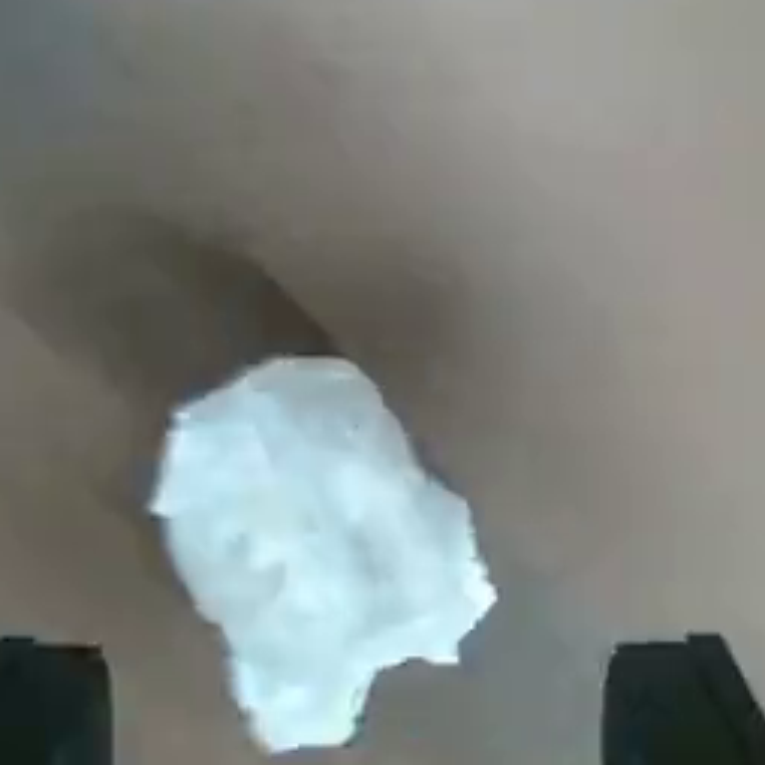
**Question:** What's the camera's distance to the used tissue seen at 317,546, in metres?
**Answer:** I'd say 0.260 metres.

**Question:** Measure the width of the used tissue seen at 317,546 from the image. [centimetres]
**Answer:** Just about 6.2 centimetres.

